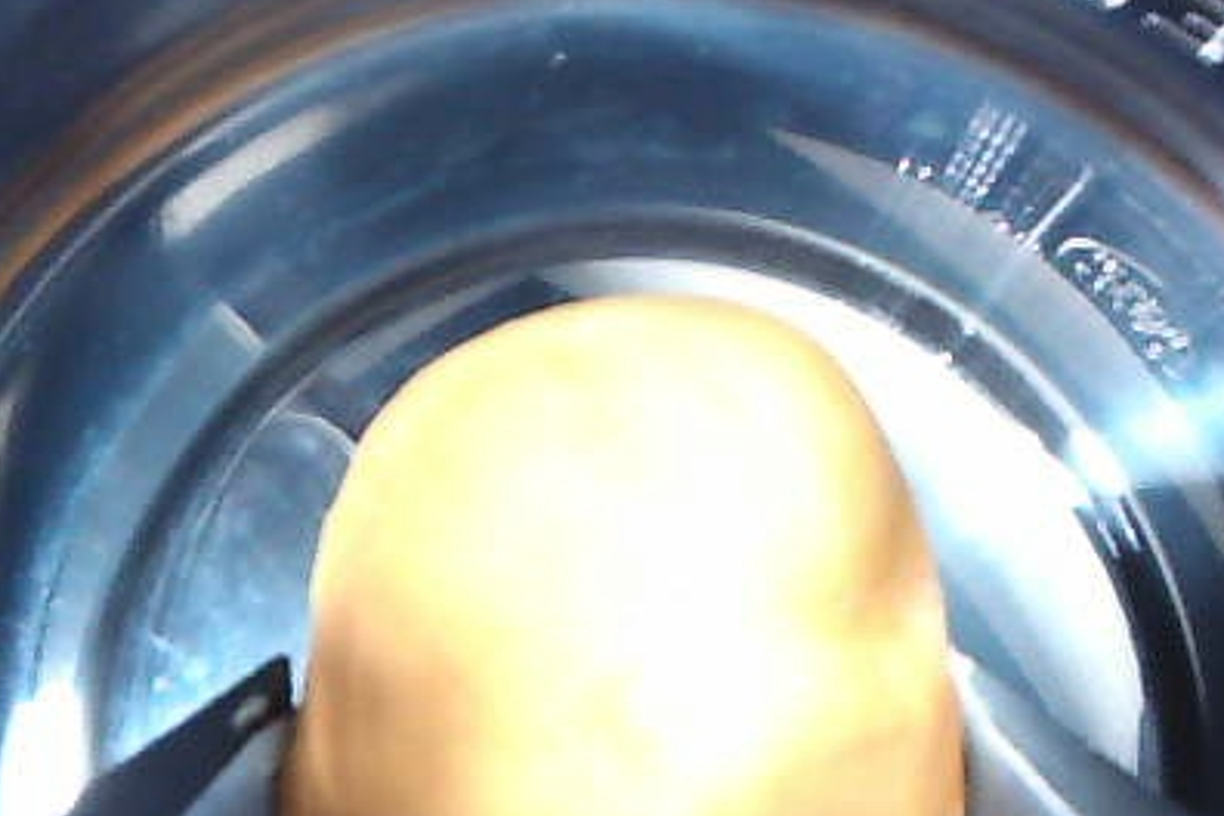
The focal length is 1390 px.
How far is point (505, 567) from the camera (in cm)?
9.9
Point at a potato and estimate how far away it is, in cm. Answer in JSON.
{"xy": [619, 709], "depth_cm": 9.5}
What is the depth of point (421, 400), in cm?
11.2
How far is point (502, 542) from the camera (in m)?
0.100
